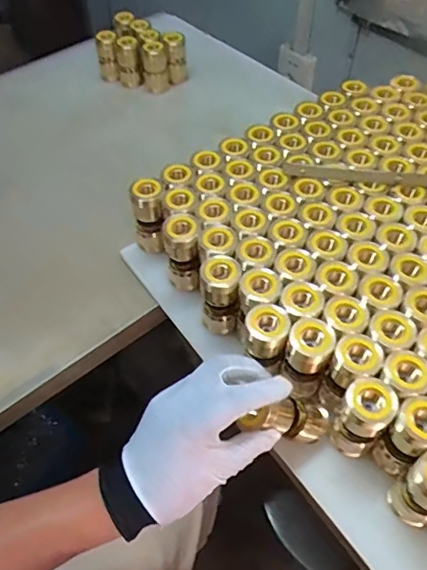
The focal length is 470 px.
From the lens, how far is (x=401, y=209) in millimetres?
507

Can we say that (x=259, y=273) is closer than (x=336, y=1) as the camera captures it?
Yes

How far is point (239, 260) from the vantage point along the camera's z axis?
0.485 m

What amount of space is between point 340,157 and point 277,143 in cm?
7.8

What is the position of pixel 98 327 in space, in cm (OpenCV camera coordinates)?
(-12.8, 4.8, 52.1)

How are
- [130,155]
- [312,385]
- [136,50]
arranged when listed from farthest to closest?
[136,50]
[130,155]
[312,385]

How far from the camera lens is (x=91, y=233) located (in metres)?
0.667

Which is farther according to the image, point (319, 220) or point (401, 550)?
point (319, 220)

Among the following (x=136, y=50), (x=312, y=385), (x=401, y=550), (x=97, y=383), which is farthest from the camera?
(x=97, y=383)

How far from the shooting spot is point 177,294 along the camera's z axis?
567 mm

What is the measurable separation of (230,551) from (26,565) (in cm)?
66.6

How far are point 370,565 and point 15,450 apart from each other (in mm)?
948

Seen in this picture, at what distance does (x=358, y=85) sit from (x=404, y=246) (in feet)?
0.934

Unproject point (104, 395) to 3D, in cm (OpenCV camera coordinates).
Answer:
(-27.2, 27.5, 116.1)

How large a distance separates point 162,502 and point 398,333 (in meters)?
0.248

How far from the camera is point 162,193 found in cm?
52.9

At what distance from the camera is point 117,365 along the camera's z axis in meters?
1.139

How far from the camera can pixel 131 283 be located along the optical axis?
565mm

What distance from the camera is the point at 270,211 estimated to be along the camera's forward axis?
0.521m

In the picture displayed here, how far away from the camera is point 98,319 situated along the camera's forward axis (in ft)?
1.732

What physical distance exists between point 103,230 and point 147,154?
139 millimetres

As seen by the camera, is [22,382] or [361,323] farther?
[22,382]

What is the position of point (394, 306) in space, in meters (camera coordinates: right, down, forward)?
(0.170, 0.020, 0.442)
